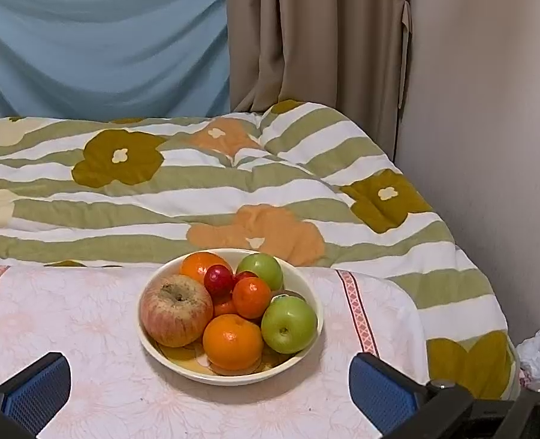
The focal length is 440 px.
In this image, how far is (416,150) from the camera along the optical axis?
151.3 centimetres

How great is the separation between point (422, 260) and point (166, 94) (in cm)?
118.8

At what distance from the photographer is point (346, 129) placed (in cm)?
127.3

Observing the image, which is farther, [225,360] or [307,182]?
[307,182]

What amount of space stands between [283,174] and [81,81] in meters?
0.963

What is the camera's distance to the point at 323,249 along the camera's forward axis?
2.975ft

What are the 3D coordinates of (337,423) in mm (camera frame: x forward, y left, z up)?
(386, -68, -188)

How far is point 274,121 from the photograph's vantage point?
4.569 feet

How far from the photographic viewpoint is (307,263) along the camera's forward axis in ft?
2.898

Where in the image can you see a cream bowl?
(302, 287)

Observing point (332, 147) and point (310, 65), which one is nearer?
point (332, 147)

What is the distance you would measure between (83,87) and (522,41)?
4.836ft

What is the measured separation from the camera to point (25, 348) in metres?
0.422

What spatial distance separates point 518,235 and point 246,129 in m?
0.865

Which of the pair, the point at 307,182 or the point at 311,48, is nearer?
the point at 307,182

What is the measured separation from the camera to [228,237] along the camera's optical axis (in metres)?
0.926

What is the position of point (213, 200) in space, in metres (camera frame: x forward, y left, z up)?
(1.015, 0.127, 0.045)

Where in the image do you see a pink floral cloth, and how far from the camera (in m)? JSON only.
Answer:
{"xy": [92, 327], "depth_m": 0.461}

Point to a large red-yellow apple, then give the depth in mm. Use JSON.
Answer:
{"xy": [176, 310], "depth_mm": 408}

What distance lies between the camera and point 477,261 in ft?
3.866
